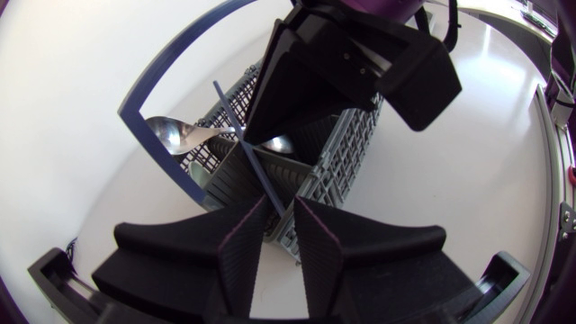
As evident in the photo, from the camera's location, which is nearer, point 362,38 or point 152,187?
point 362,38

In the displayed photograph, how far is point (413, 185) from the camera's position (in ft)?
0.65

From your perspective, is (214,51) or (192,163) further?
(214,51)

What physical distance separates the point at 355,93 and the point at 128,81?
24.54 inches

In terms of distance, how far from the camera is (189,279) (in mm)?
33

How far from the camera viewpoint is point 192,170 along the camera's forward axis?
5.79 inches

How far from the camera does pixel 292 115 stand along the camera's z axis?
0.363ft

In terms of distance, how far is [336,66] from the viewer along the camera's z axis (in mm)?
76

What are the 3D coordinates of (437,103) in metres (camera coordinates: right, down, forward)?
(0.041, -0.011, 0.040)

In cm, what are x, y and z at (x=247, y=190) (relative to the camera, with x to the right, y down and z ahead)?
(-2.9, 4.0, 18.3)

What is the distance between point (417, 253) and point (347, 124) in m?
0.12

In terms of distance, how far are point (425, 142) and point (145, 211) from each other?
501 mm

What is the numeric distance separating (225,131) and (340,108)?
0.13 m

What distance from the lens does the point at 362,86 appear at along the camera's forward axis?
0.267ft

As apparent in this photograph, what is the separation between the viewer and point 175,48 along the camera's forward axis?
0.10m

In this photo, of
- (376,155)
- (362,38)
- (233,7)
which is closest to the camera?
(362,38)

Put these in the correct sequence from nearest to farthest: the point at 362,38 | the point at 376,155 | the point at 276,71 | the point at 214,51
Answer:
the point at 362,38
the point at 276,71
the point at 376,155
the point at 214,51

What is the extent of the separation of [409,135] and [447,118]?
79 mm

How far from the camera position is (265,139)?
0.12 meters

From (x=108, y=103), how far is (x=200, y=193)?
0.55m

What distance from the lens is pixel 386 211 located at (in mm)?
196

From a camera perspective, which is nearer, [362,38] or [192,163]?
[362,38]

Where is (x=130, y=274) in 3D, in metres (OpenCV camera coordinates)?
(-0.033, 0.028, 0.030)
